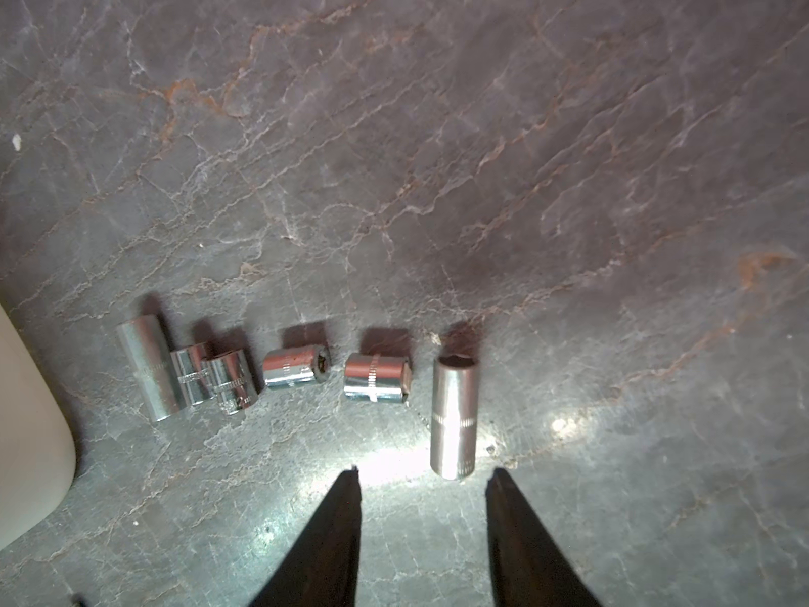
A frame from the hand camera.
How much do I need to move up or down, in my own frame, to center the gripper on the chrome cylindrical socket located at (x=456, y=370)? Report lengths in m. up by 0.003 meters
In the left-right direction, how far is the chrome cylindrical socket located at (x=456, y=370) from the fingers? Report lengths in m. right by 0.014 meters
How far ahead of your fingertips is the chrome cylindrical socket located at (x=456, y=370), counting only the way the gripper faces? Report lengths in m. 0.049 meters
